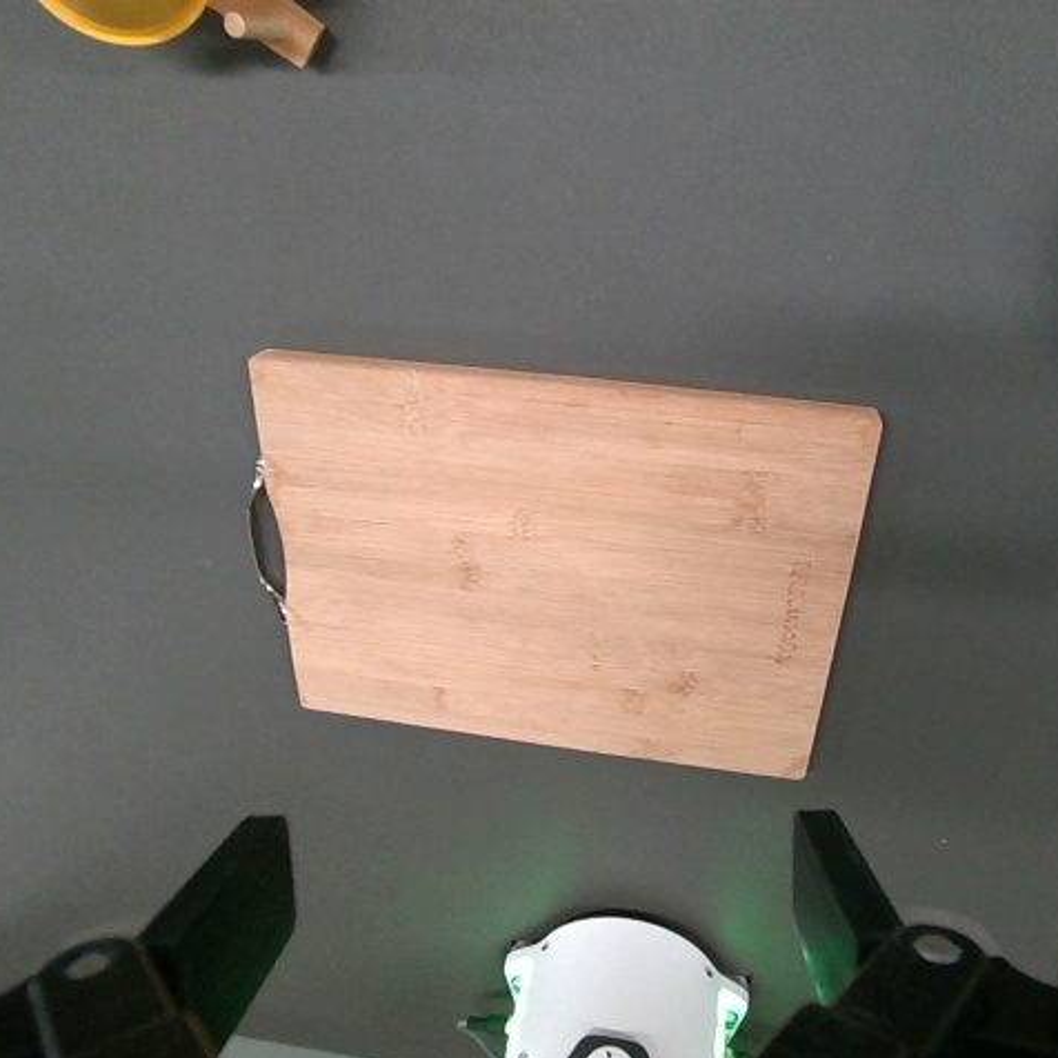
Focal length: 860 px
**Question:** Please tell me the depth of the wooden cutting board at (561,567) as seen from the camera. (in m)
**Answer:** 0.488

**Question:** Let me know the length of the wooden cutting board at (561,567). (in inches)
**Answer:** 13.9

